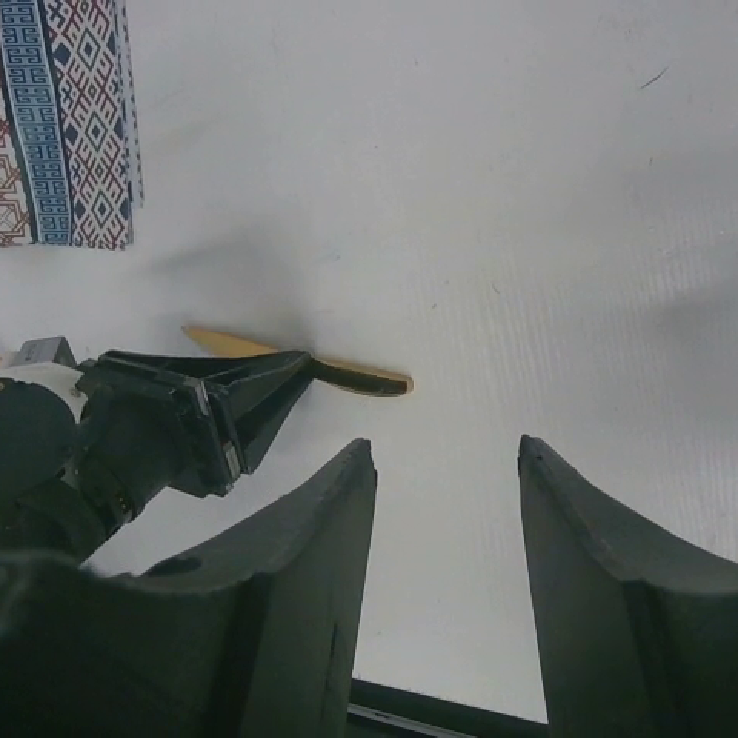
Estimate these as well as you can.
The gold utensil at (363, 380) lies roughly 0.241 m from the fingertips.
